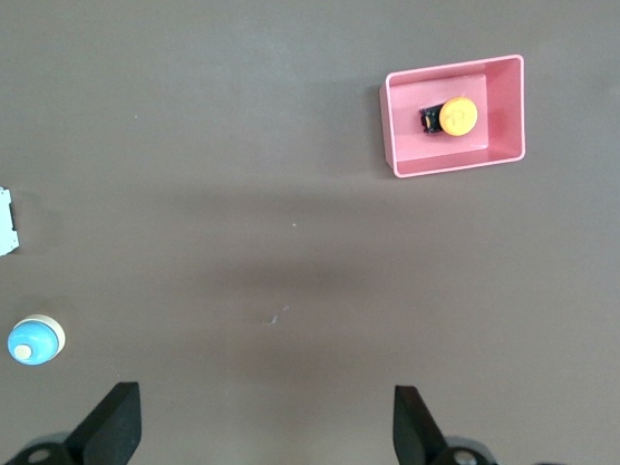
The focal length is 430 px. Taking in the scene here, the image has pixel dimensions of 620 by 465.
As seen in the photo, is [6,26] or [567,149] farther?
[567,149]

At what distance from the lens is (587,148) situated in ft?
1.799

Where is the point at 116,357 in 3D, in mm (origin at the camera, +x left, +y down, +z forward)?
(266, 172, 580)

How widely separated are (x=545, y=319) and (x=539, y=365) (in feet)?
0.234

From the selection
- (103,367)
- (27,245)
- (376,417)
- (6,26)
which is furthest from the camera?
(376,417)

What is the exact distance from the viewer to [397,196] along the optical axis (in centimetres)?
55.0

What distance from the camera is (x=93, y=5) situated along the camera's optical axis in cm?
47.8

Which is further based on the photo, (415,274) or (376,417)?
(376,417)

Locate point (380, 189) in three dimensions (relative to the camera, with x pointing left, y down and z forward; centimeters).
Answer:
(-8.9, -5.4, 54.6)

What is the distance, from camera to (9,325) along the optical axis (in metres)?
0.561

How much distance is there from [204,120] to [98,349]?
0.341 meters

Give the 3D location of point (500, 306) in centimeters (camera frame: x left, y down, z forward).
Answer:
(-26.0, 10.1, 59.3)

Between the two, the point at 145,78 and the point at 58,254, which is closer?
the point at 145,78

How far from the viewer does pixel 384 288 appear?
57.8 cm

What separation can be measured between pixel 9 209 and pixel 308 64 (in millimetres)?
409

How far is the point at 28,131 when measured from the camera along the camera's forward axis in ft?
1.656

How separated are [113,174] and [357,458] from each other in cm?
52.9

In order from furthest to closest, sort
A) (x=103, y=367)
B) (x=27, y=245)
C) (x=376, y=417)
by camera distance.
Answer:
(x=376, y=417) > (x=103, y=367) > (x=27, y=245)

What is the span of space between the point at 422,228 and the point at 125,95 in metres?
0.398

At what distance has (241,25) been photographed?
1.614 feet

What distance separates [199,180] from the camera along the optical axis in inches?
20.88

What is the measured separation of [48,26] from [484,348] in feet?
2.239

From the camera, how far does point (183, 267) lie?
55.5 centimetres
